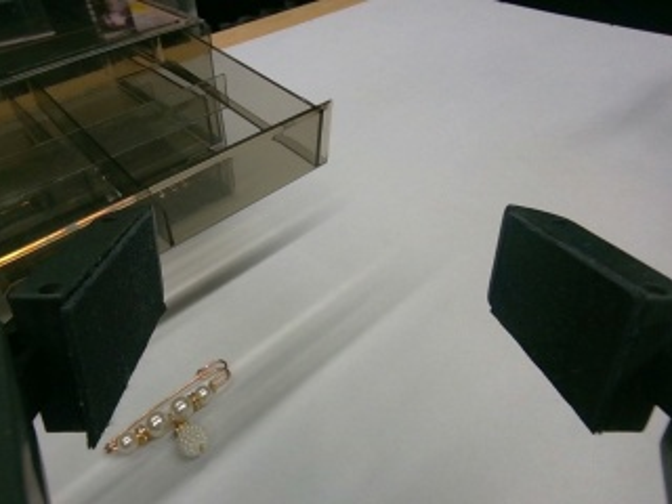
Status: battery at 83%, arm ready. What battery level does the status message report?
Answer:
The battery level is 83%.
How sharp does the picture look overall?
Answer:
Slightly soft and grainy
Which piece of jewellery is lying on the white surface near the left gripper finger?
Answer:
Brooch
Relative to the camera, is pixel (x=635, y=299) nearer than pixel (x=311, y=408)? True or false?
Answer:
True
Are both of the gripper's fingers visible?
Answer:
Yes, both are visible.
Say which is more distant from the camera: the brooch located at (x=169, y=412) or pixel (x=320, y=223).
Answer:
Pixel (x=320, y=223), by depth.
